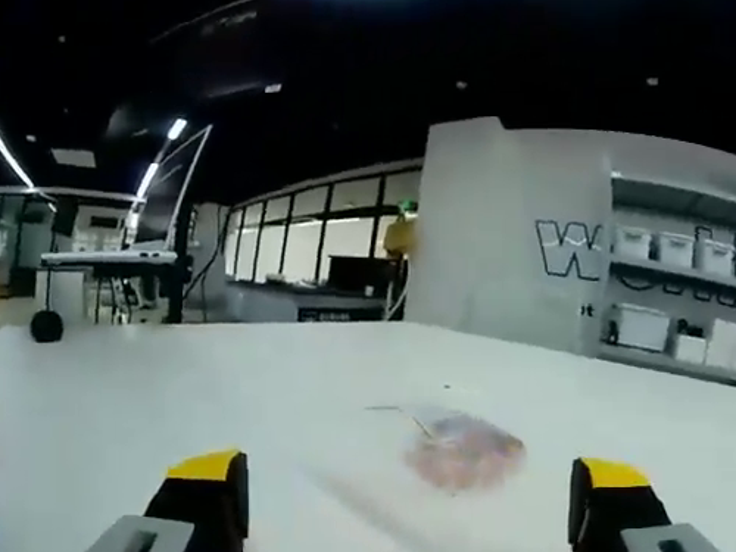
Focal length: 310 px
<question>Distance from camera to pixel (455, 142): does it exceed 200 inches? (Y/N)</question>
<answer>N</answer>
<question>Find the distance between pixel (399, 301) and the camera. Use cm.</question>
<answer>279.1 centimetres</answer>
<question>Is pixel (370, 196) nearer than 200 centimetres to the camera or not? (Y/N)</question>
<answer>N</answer>
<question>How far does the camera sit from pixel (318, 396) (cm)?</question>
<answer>30.0 centimetres</answer>
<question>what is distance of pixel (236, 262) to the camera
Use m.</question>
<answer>5.505 metres</answer>
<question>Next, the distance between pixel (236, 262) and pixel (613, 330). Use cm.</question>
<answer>572.9 centimetres</answer>
